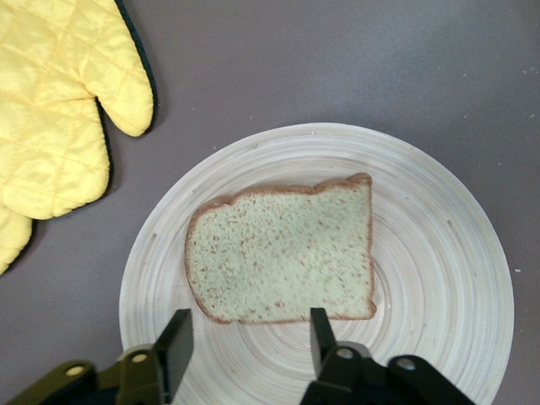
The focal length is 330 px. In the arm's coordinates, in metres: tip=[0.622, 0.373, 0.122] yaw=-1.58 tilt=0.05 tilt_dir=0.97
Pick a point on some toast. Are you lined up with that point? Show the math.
Toast: at (283, 262)
Where the gripper would land: (262, 268)
Offset right in the image ≈ 0.017 m
Offset up in the image ≈ 0.005 m
Image right, in the arm's axes = (cos(yaw), sin(yaw)) = (cos(-1.58), sin(-1.58)) = (-0.009, -1.000)
Image up, in the arm's axes = (-sin(yaw), cos(yaw)) = (1.000, -0.009)
Move = offset right · image right + offset up · image up = 0.017 · (-0.009, -1.000) + 0.005 · (1.000, -0.009) = (0.005, -0.017) m
New position = tip + move = (0.622, 0.373) + (0.005, -0.017) = (0.627, 0.356) m
Length of the move = √(0.005² + (-0.017)²) = 0.018 m
Lined up (within 0.02 m)? 0.018 < 0.02, so yes
